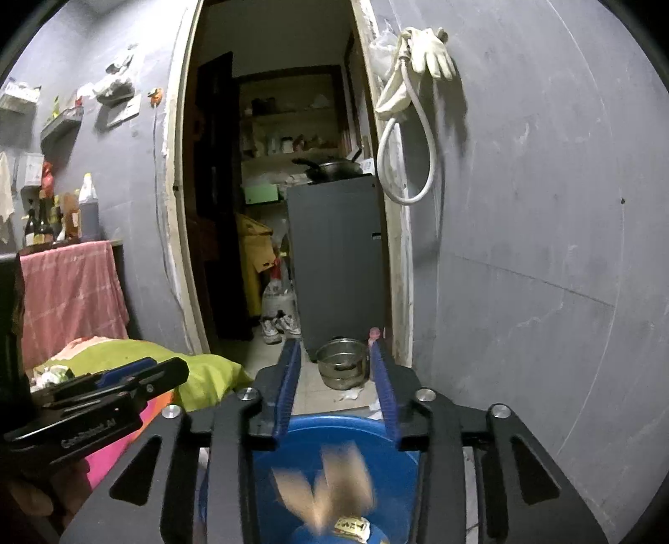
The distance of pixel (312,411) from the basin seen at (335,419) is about 64 centimeters.
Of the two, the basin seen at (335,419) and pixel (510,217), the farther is pixel (510,217).
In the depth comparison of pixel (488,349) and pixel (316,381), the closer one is pixel (488,349).
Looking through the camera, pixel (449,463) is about 5 centimeters away.
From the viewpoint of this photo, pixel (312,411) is 89 centimeters away.
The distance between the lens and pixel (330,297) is 116 centimeters.
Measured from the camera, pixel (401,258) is 79 centimeters away.
